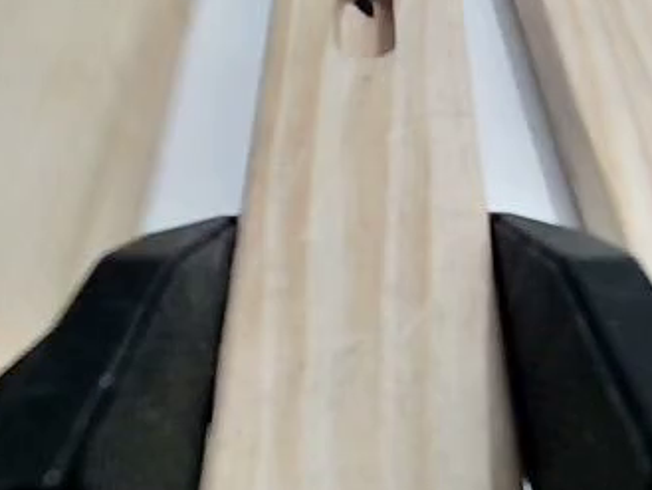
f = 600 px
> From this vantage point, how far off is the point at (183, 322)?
7.6 centimetres.
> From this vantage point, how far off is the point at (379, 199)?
9.6 centimetres.
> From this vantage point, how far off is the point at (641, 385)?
5.7 centimetres.
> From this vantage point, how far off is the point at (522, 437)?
8.1 centimetres.
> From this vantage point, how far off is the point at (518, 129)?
17.3 centimetres.
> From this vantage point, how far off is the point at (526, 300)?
8.1 centimetres.
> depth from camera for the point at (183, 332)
7.6 centimetres.
